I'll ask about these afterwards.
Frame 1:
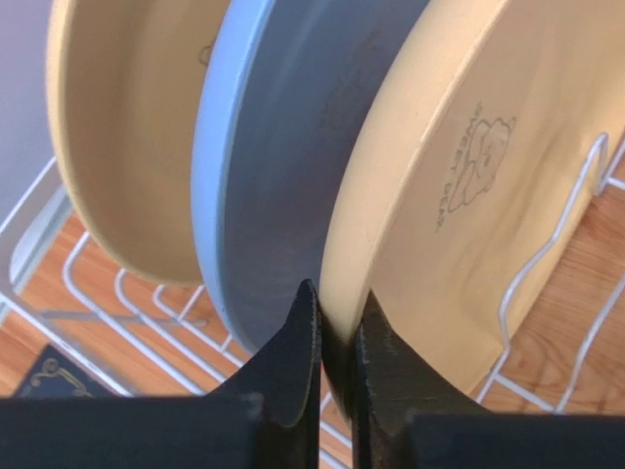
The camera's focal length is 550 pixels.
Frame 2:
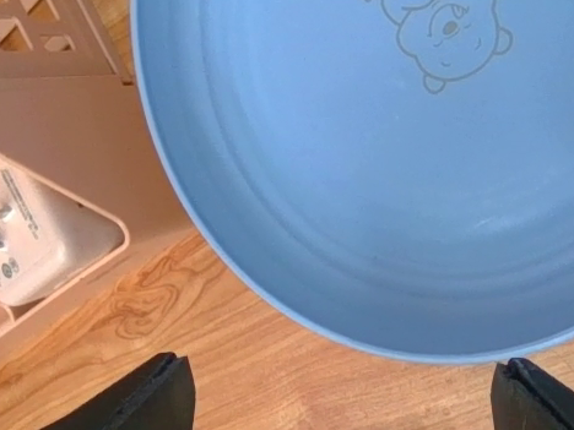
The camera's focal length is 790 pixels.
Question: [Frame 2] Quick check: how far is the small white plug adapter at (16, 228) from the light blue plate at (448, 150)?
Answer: 6.2 inches

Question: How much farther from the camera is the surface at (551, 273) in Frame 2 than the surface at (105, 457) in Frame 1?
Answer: 7.1 inches

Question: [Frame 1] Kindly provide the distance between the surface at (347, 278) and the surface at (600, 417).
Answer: 3.0 inches

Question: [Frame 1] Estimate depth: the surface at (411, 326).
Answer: 7.2 inches

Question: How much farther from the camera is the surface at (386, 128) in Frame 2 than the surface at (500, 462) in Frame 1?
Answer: 8.5 inches

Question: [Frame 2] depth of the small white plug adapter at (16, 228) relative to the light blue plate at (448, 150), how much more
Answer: 2.2 inches

